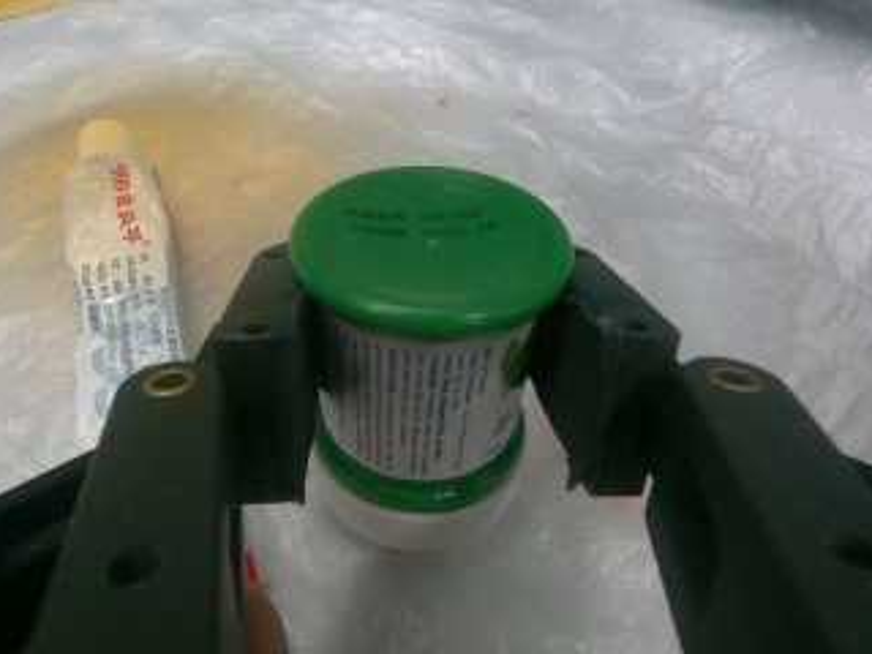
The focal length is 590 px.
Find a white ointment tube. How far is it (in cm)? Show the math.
Pixel: (118, 279)
Endpoints: (76, 283), (179, 277)
Size in the image = sqrt((179 - 76)^2 + (283 - 277)^2) = 103 px
Physical size: about 2.1 cm
Distance from the camera = focal length * physical size / size in the image = 590 * 2.1 / 103 = 12.0 cm
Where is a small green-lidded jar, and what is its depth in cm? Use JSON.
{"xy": [429, 341], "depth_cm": 7.8}
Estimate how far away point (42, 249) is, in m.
0.144
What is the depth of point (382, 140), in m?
0.179
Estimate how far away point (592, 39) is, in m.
0.222
